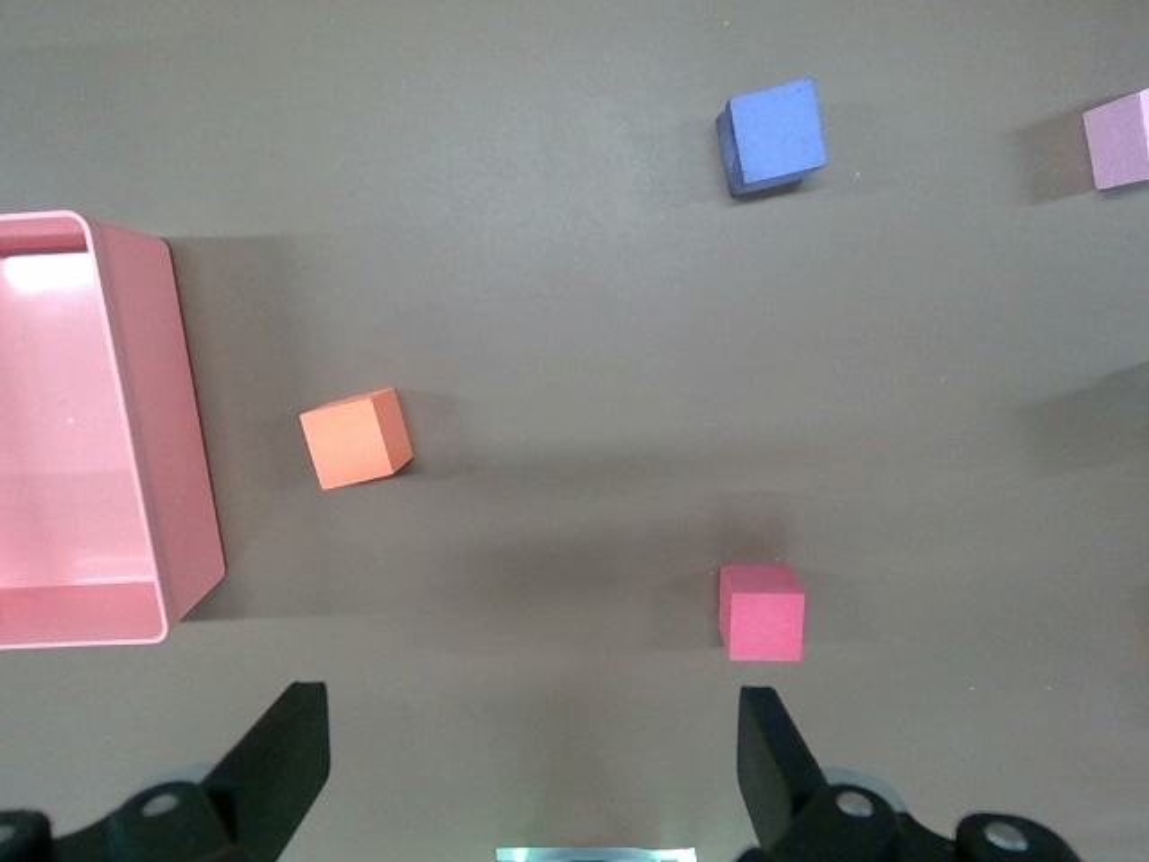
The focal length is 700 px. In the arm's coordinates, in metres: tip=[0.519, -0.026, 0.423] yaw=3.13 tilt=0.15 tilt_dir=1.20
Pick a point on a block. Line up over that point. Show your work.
Block: at (356, 435)
Where the gripper would land: (595, 395)
Offset right in the picture ≈ -0.183 m
Offset up in the picture ≈ -0.019 m
Picture right, in the arm's axes = (cos(yaw), sin(yaw)) = (cos(3.13), sin(3.13)) = (-1.000, 0.012)
Picture up, in the arm's axes = (-sin(yaw), cos(yaw)) = (-0.012, -1.000)
Move = offset right * picture right + offset up * picture up = -0.183 * (-1.000, 0.012) + (-0.019) * (-0.012, -1.000) = (0.183, 0.017) m
Target = tip + move = (0.519, -0.026) + (0.183, 0.017) = (0.702, -0.009) m
Distance to move = sqrt(0.183^2 + 0.017^2) = 0.184 m
Lined up before the move (within 0.02 m)? 0.184 >= 0.02, so no
